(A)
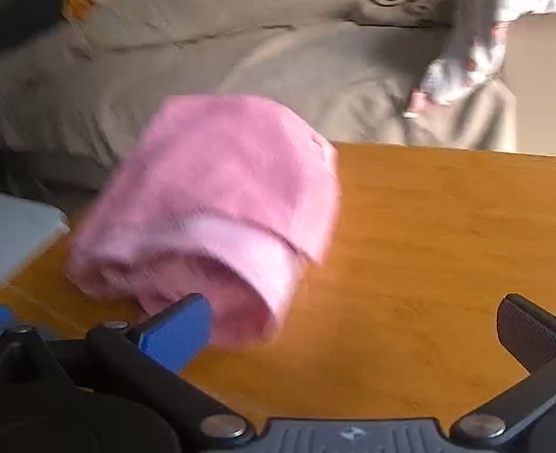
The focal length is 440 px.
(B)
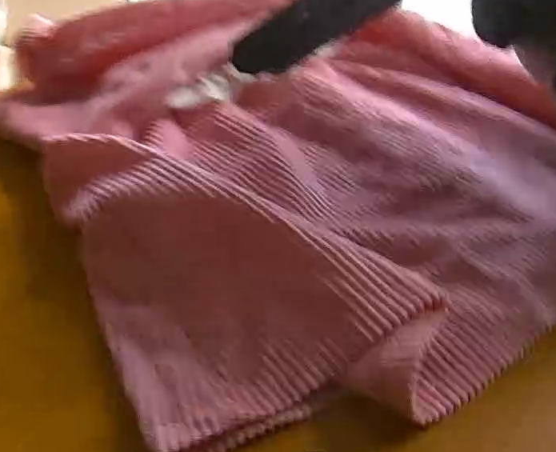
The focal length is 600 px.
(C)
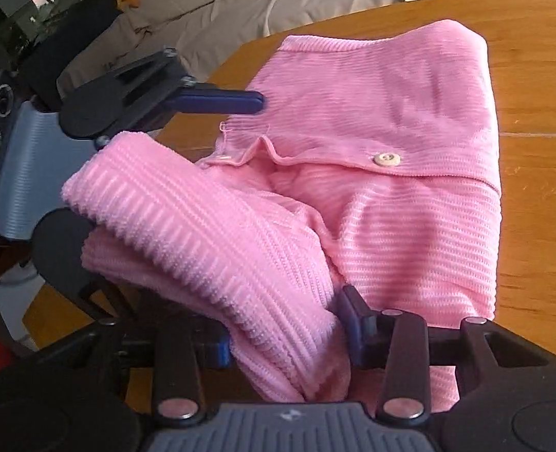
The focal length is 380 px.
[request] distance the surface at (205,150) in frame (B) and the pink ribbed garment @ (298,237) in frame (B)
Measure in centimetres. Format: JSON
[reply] {"answer_cm": 10.8}
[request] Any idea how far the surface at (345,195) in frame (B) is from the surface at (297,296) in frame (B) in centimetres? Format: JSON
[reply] {"answer_cm": 8.0}
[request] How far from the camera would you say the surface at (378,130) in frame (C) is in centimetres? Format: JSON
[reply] {"answer_cm": 21.2}
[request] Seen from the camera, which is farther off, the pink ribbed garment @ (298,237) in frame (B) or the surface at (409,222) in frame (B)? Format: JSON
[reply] {"answer": "surface at (409,222) in frame (B)"}
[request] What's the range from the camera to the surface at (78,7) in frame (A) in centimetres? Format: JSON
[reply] {"answer_cm": 203.0}
